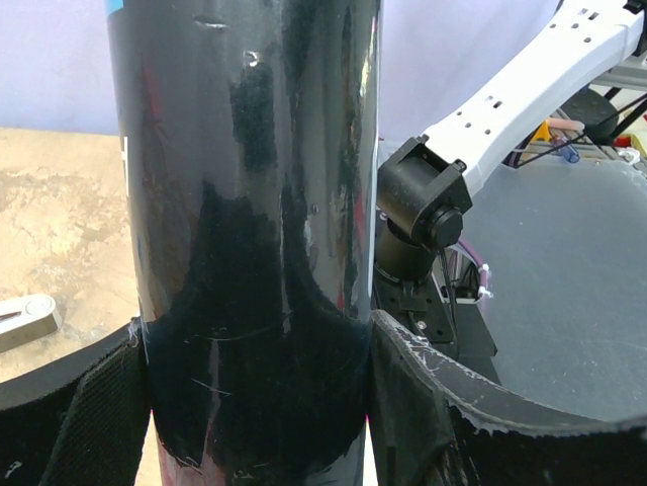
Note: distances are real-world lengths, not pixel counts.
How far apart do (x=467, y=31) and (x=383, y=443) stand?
0.647 m

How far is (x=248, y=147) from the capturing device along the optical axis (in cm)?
8.4

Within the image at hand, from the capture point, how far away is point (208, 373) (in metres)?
0.099

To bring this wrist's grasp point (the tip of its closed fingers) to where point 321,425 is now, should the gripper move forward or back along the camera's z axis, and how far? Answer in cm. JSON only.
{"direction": "back", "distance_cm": 3.8}

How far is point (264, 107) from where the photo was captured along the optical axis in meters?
0.083

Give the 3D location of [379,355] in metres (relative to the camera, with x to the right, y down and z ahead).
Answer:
(0.015, 0.030, 0.118)

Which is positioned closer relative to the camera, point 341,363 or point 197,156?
point 197,156

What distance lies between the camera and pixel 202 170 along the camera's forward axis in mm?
86

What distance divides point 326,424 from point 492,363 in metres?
0.366

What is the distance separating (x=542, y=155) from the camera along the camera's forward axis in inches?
28.85

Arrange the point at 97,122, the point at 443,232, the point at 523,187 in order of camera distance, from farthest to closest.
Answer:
the point at 523,187, the point at 97,122, the point at 443,232

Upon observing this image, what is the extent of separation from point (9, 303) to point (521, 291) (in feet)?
1.713

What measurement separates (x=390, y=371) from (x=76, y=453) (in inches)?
2.89

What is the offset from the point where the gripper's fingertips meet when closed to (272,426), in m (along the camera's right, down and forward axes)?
(0.005, 0.018, -0.043)

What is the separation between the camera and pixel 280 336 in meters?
0.097

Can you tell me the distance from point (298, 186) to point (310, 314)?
0.029 meters

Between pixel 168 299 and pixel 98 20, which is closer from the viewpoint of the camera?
pixel 168 299

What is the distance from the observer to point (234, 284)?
9.2 cm

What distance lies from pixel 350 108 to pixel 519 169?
0.710 metres

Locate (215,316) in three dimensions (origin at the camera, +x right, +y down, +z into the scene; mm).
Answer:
(-24, 16, 94)

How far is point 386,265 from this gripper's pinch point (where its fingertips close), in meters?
0.331

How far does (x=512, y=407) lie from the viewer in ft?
0.257

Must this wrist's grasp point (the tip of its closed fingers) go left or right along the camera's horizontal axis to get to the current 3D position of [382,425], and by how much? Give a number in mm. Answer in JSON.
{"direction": "right", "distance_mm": 34}

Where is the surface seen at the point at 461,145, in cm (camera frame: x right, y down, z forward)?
(12.1, -8.6, 39.1)

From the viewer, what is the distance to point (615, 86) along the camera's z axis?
108.1 centimetres

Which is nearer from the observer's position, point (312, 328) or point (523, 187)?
point (312, 328)

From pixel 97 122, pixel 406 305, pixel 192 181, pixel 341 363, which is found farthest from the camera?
pixel 97 122
